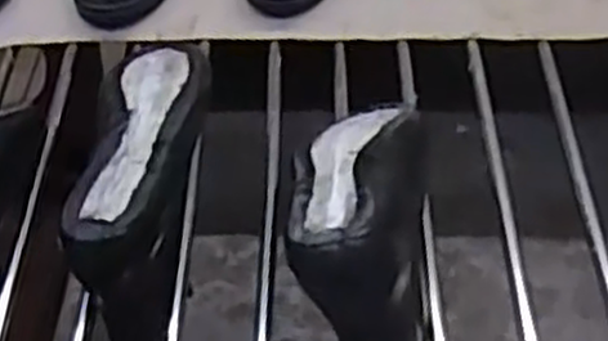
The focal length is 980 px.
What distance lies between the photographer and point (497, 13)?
2.782 feet

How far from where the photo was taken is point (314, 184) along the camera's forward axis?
2.018 feet

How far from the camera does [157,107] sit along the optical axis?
689 millimetres

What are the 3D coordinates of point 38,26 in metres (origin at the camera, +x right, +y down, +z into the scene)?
(-0.241, -0.131, 0.891)

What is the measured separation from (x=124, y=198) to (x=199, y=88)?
0.114 meters

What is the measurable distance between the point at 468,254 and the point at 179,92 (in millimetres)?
325

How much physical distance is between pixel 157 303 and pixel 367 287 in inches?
6.49

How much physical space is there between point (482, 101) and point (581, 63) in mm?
101

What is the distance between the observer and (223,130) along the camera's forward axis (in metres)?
0.907

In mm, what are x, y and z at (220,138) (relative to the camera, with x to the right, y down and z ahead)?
(-77, -30, 909)

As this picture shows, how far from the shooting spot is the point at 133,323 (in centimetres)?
64.4

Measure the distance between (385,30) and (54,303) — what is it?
0.372 metres

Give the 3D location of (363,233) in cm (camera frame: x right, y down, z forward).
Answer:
(3.3, 3.5, 54.4)

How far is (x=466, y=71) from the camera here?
2.652ft

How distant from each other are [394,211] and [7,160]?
29.6 centimetres

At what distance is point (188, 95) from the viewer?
2.279 ft

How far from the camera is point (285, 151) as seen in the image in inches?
30.33

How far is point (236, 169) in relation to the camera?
2.983 ft
